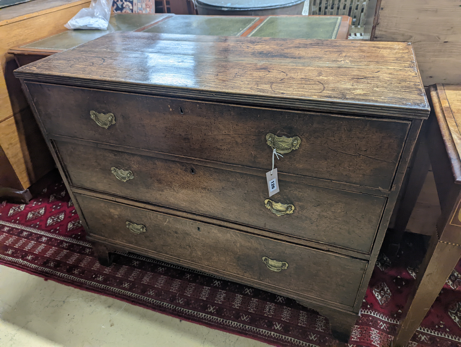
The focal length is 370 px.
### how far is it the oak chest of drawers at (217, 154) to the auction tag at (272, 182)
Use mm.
152

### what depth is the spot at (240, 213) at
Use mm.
1004

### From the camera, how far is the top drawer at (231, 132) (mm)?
860

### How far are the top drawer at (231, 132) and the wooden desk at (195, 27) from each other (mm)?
933

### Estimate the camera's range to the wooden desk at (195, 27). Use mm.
1607

